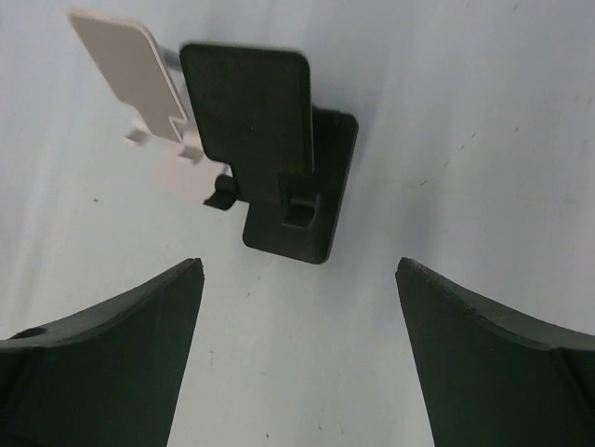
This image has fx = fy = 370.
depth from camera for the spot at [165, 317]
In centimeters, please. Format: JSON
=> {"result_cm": 11.0}
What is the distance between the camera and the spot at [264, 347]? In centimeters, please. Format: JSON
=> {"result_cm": 28.2}
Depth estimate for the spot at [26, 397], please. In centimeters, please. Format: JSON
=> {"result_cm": 5.7}
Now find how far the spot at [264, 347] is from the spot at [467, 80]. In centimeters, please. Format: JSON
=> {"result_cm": 24.5}
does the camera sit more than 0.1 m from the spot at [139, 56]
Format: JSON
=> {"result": true}
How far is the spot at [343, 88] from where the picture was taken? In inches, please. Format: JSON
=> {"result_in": 10.9}
